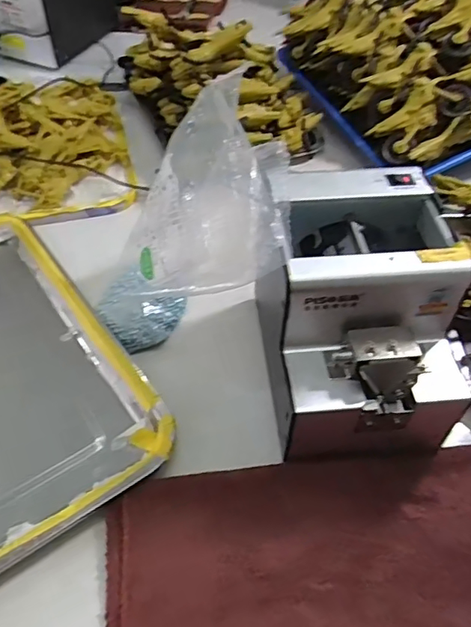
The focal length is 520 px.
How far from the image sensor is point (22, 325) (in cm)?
48.3

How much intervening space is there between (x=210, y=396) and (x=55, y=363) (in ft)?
0.46

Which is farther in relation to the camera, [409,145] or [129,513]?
[409,145]

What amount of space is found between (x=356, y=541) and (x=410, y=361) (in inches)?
5.15

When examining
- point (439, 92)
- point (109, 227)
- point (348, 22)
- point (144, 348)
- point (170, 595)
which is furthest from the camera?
point (348, 22)

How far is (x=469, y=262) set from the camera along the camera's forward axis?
13.03 inches

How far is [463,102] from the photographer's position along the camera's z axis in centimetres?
58.4

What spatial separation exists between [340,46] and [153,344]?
43.8cm

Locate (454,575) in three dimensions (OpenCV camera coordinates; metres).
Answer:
(0.149, 0.179, 0.343)

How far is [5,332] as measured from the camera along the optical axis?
47.8 cm

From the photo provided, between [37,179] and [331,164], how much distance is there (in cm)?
35.5

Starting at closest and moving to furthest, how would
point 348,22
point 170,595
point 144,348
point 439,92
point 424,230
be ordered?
point 170,595, point 424,230, point 144,348, point 439,92, point 348,22

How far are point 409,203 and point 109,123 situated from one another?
1.472 feet

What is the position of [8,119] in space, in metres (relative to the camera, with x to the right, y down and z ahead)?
(-0.275, -0.235, 0.639)

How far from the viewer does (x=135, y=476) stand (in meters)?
0.37

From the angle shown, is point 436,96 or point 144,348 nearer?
point 144,348

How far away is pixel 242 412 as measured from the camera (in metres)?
0.43

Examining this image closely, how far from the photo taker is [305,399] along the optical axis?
343 mm

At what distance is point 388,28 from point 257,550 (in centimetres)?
58.6

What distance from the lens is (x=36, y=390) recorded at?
17.27 inches

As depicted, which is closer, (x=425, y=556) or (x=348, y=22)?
(x=425, y=556)

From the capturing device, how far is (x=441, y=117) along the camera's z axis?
0.59 meters

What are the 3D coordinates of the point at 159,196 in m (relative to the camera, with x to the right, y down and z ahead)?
(-0.064, -0.098, 0.440)
